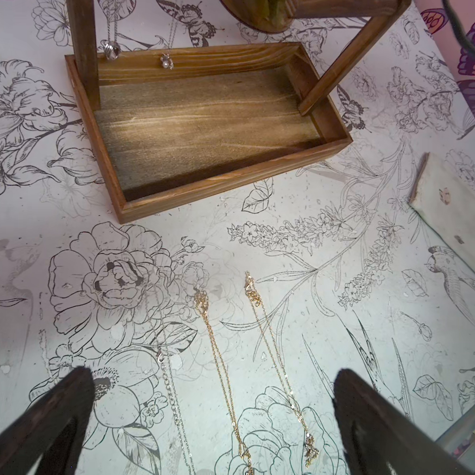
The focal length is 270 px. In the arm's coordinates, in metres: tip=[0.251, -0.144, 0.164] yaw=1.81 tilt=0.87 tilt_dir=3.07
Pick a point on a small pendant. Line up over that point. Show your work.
Small pendant: pixel (166, 60)
Spot straight below the gripper: (156, 355)
Error right in the image ≈ -0.016 m (as if seen from straight overhead; perspective puts the point's pixel right of the landing spot)
Error up in the image ≈ 0.264 m
Image right, in the arm's axes = (cos(yaw), sin(yaw)) = (cos(1.81), sin(1.81)) = (-0.237, 0.972)
Image up, in the arm's axes = (-sin(yaw), cos(yaw)) = (-0.972, -0.237)
Move = error right × image right + error up × image up = -0.016 × (-0.237, 0.972) + 0.264 × (-0.972, -0.237) = (-0.253, -0.078) m
Target = tip + move = (0.251, -0.144) + (-0.253, -0.078) = (-0.002, -0.222) m
Distance to move = √((-0.253)² + (-0.078)²) = 0.265 m
Lined up to begin with (within 0.02 m)? 0.265 ≥ 0.02, so no
